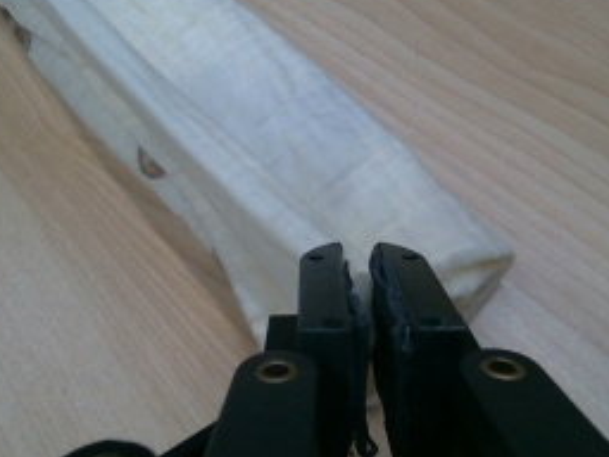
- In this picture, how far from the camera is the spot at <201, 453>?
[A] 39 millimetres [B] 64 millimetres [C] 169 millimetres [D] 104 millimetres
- B
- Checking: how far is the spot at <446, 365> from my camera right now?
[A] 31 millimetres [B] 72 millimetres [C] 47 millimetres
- B
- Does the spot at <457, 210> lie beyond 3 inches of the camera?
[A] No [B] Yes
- B
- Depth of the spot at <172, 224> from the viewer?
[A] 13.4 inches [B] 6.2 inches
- B
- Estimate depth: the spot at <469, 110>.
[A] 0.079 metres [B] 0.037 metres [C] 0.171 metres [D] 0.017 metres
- C
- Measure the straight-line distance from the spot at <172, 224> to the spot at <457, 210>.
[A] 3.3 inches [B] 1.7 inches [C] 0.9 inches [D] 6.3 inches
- A
